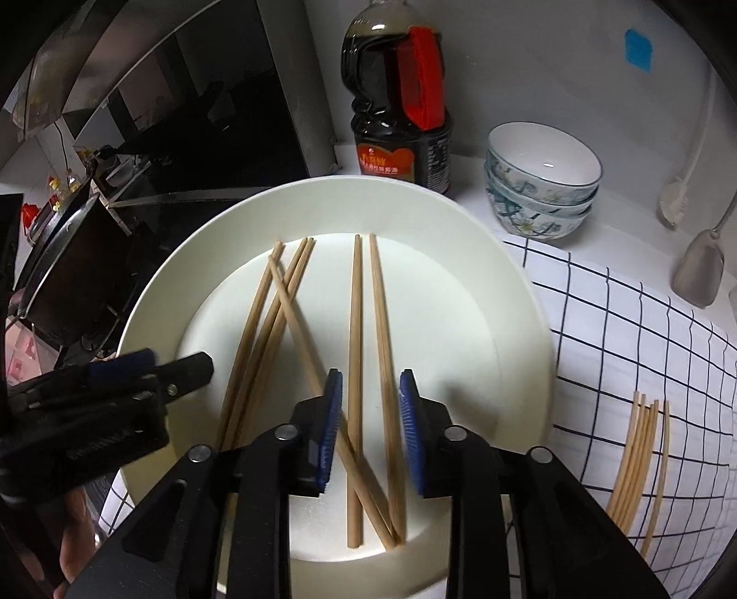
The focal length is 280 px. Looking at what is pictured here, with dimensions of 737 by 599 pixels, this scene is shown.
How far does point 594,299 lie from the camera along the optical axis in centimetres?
20.3

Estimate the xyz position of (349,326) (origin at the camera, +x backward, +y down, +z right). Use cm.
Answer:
(-20.2, 0.9, -1.4)

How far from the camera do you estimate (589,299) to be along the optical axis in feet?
0.668

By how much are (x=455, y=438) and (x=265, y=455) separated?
0.053 m

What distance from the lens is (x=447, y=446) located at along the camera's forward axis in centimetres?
7.3

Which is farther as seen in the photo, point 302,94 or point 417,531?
point 302,94

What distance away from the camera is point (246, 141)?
29.3 cm

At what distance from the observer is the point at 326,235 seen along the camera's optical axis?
25.3cm

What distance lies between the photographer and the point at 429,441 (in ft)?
0.250

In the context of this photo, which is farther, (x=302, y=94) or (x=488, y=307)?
(x=302, y=94)

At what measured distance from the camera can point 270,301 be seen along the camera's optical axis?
22.6 cm

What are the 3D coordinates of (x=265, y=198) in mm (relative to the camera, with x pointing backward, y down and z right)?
(-220, -100, -91)

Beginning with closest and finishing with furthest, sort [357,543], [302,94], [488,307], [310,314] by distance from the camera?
[357,543]
[488,307]
[310,314]
[302,94]

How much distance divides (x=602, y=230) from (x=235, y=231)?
419 mm

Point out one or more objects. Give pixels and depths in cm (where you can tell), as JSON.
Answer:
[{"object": "checked cloth", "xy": [645, 332]}, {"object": "bottle", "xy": [400, 115], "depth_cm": 20.4}, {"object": "plate", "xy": [515, 322], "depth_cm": 15.0}]

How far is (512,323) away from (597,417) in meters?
0.122

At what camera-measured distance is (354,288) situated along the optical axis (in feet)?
0.714

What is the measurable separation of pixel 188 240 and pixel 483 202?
308 millimetres
